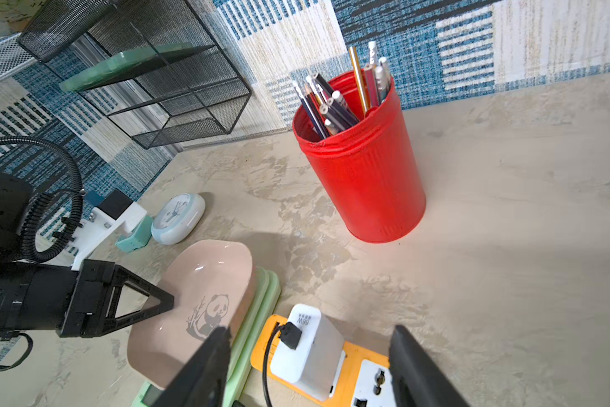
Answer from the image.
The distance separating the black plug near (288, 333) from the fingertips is 125 mm.
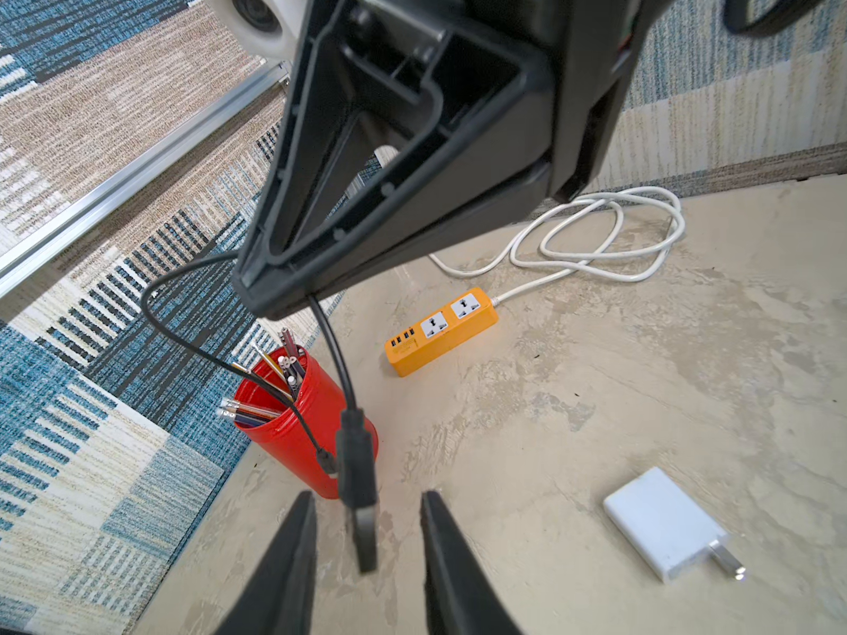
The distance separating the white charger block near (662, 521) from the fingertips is 274 mm.
